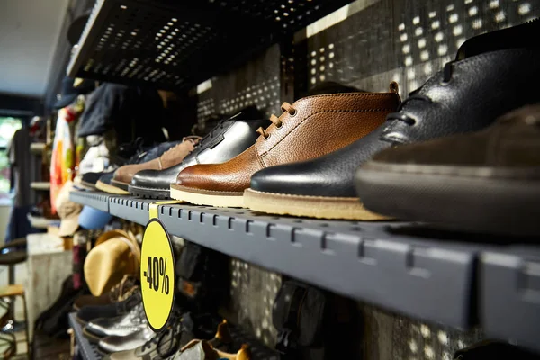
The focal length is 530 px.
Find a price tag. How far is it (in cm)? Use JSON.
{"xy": [157, 273], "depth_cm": 74.1}
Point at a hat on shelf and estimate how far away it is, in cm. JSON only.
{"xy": [112, 260], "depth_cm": 134.8}
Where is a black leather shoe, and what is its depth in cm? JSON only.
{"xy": [202, 153], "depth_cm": 79.1}
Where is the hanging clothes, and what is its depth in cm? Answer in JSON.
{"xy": [64, 150], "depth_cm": 211.0}
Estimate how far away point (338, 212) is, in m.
0.51
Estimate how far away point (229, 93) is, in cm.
124.0
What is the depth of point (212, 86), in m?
1.33
